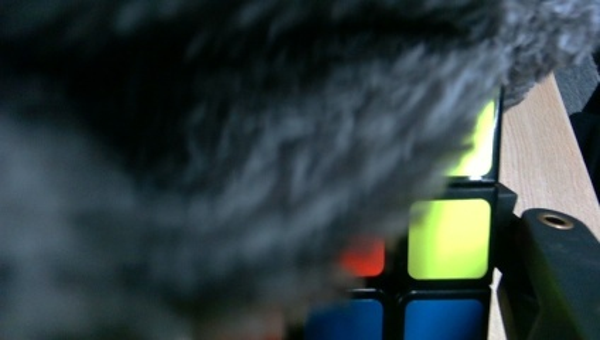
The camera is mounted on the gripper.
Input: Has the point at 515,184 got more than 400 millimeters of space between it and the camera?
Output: No
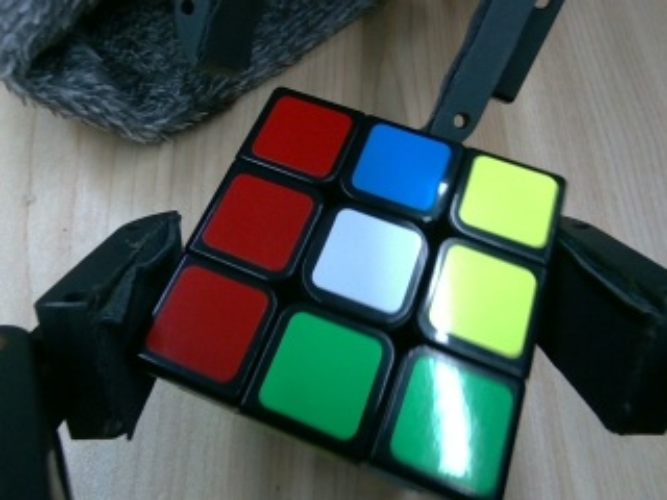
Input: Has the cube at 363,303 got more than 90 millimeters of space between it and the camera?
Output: No
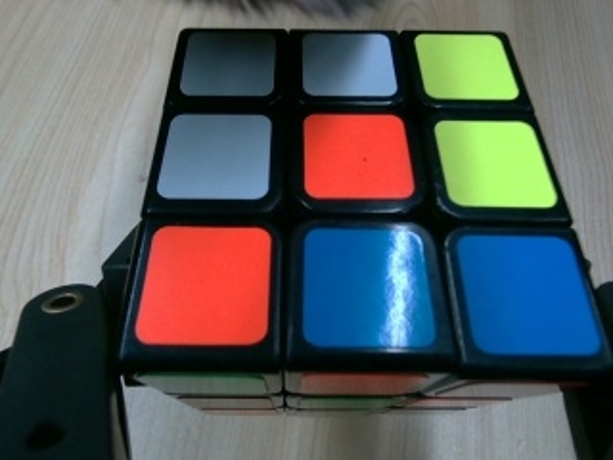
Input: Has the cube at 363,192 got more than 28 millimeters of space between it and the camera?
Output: Yes
